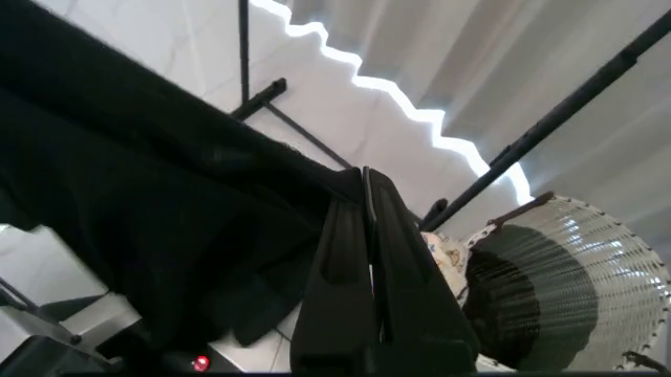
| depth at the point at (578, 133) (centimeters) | 105.5 |
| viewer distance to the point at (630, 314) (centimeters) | 68.3 |
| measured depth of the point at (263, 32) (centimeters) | 137.3 |
